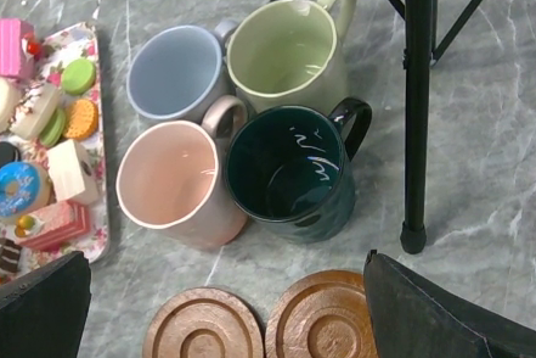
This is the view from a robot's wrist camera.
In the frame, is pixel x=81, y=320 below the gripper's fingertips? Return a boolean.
True.
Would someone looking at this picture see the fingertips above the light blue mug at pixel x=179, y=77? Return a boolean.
False.
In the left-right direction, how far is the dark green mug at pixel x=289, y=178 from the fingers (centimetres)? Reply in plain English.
The lateral offset of the dark green mug at pixel x=289, y=178 from the gripper fingertips is 4.3 centimetres right.
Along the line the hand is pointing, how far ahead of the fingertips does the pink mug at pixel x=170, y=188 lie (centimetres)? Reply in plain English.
Counting only the direction the gripper points, the pink mug at pixel x=170, y=188 is ahead of the jaw tips by 19.7 centimetres.
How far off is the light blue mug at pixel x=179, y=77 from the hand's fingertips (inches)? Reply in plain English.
The straight-line distance between the gripper tips and the light blue mug at pixel x=179, y=77 is 11.7 inches.
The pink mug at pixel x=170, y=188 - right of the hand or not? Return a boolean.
False
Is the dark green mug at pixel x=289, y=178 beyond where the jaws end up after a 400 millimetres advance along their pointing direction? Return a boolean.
False
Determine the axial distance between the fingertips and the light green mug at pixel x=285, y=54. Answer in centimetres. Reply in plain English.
The light green mug at pixel x=285, y=54 lies ahead of the gripper tips, along the gripper axis, by 27.8 centimetres.
